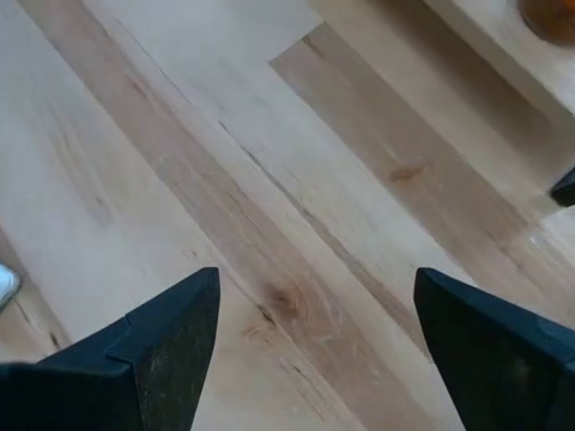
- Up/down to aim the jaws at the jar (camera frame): up
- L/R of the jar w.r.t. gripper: right
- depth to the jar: 16.0 cm
